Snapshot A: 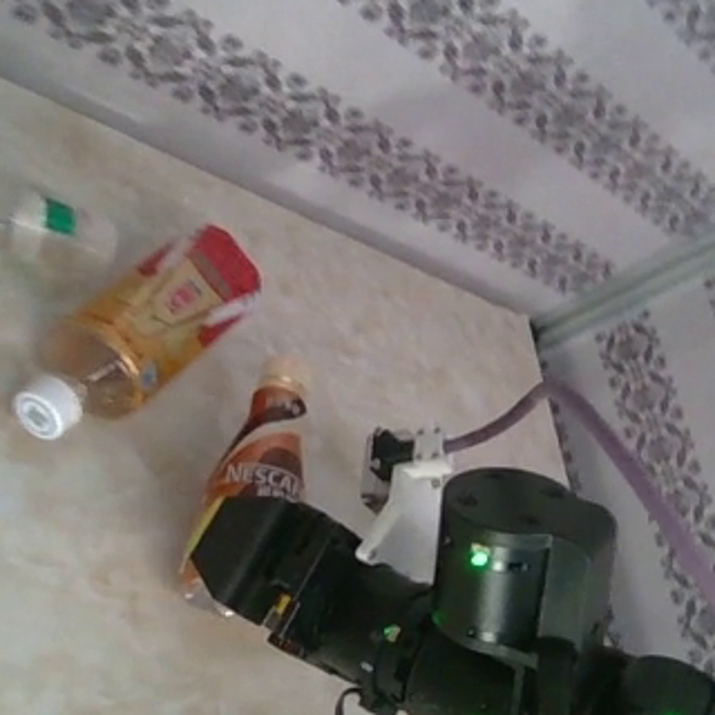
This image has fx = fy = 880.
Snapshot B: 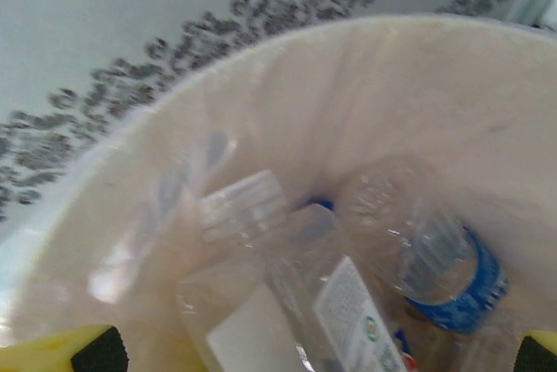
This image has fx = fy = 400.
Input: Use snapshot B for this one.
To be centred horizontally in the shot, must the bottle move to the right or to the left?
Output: left
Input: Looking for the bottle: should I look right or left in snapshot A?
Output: left
